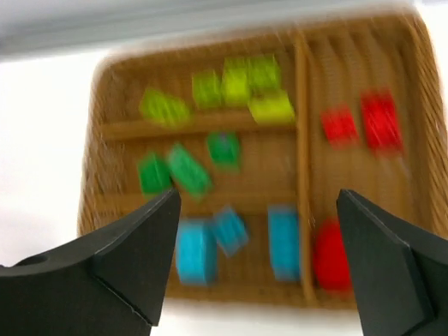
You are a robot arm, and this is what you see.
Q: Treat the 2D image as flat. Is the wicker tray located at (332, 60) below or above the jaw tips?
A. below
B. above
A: B
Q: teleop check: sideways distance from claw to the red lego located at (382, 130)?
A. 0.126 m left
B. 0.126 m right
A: B
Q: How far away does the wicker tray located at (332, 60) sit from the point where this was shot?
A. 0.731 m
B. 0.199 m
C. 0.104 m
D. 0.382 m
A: D
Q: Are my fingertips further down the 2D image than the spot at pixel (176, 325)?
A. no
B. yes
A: A
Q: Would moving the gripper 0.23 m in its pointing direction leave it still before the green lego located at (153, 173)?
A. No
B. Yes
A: A
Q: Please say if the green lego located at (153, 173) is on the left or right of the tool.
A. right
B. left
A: B
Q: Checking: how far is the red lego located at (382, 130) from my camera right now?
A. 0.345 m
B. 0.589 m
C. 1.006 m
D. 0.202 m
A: A
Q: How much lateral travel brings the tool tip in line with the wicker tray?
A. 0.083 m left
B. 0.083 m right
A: B
